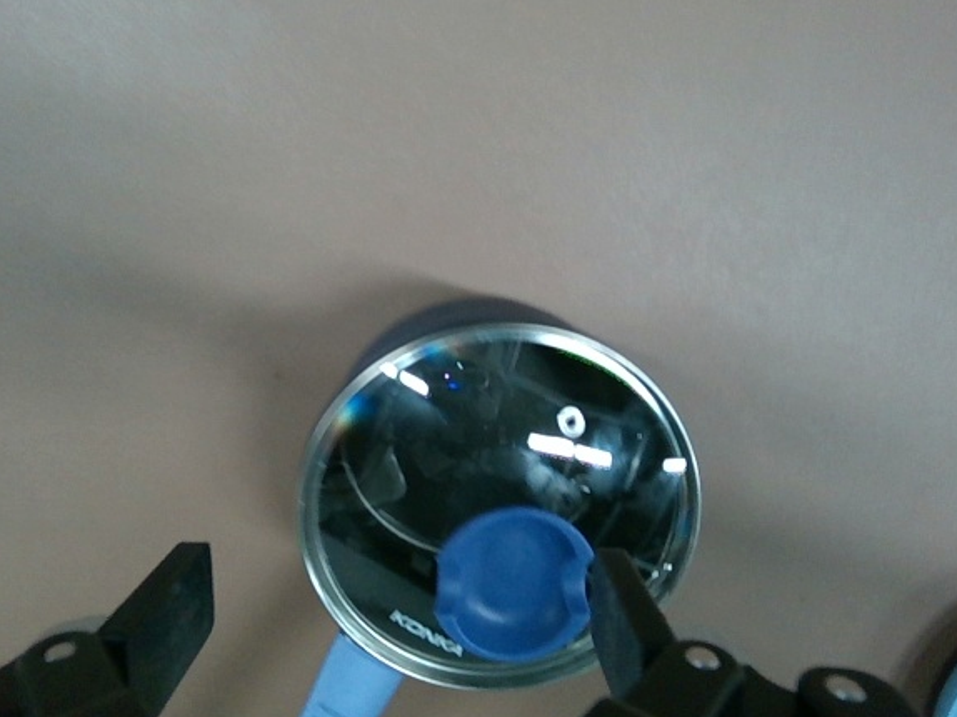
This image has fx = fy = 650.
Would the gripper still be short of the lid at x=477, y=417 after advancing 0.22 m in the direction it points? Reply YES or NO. NO.
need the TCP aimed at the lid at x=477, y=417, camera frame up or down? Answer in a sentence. For the jaws to point directly at the lid at x=477, y=417, the camera frame direction is up.
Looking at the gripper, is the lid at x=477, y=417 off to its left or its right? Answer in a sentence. Relative to my fingers, the lid at x=477, y=417 is on my right.
